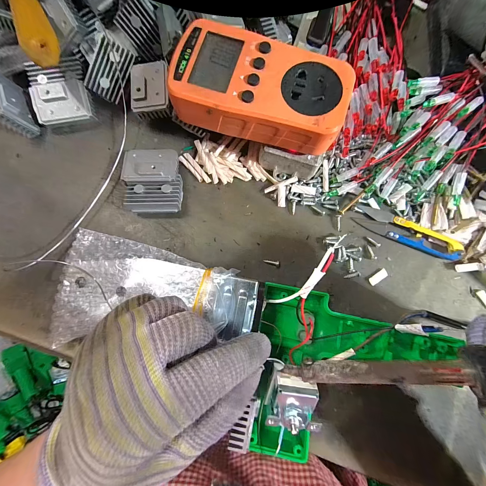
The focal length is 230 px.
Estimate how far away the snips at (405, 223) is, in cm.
21.3
